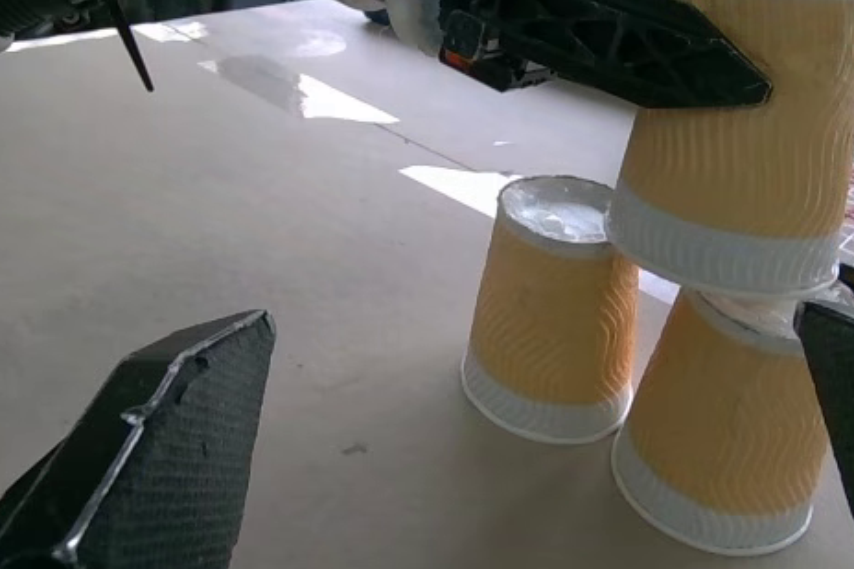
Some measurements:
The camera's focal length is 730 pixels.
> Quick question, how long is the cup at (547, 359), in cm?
Approximately 10.2 centimetres.
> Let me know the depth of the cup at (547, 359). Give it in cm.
26.8 centimetres.
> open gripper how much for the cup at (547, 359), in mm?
Just about 60 millimetres.
